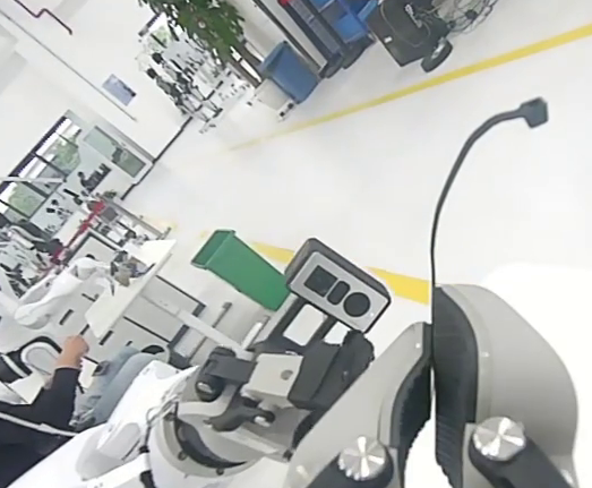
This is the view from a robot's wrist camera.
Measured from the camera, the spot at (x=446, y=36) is 143.6 inches away.
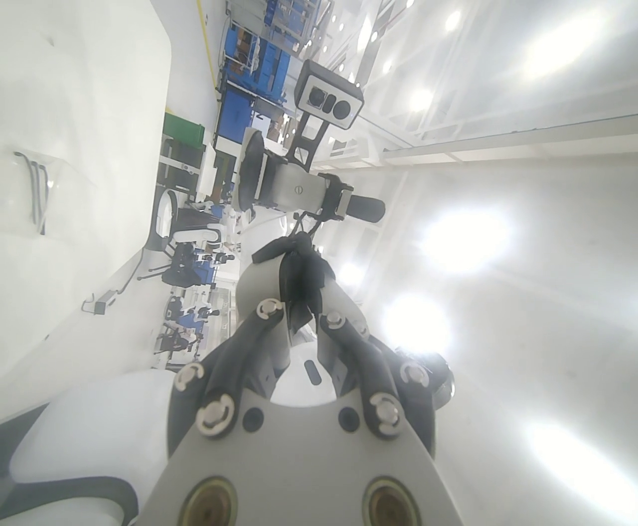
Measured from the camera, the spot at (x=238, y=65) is 219.3 inches away.
